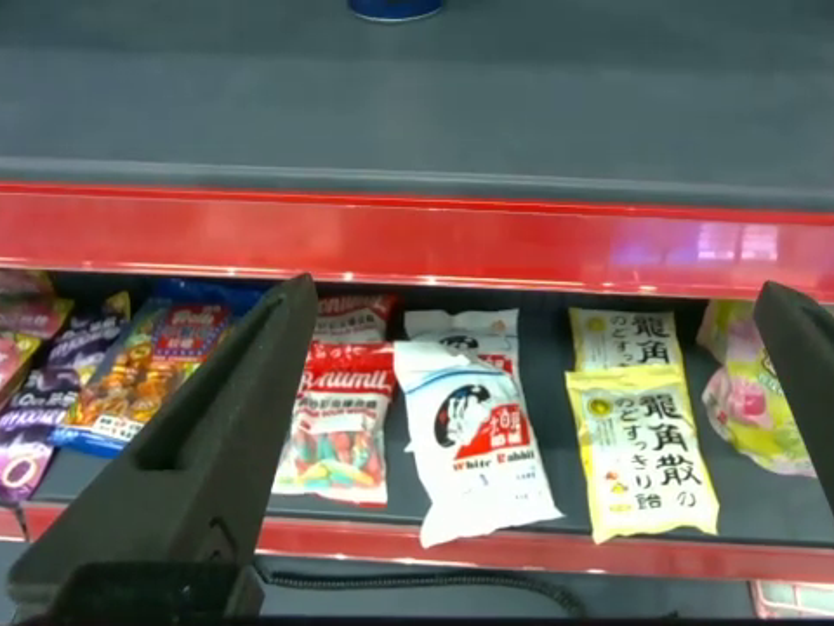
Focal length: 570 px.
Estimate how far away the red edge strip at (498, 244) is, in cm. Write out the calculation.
Physical span ≈ 3.8 cm
Endpoints: (497, 287), (500, 202)
Span in pixels = √((500 - 497)² + (287 - 202)²) = 85 px
Distance from the camera = focal length · physical span / span in pixels = 570 · 3.8 / 85 = 25.5 cm
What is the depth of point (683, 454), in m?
0.543
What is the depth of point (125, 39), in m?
0.339
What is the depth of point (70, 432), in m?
0.551
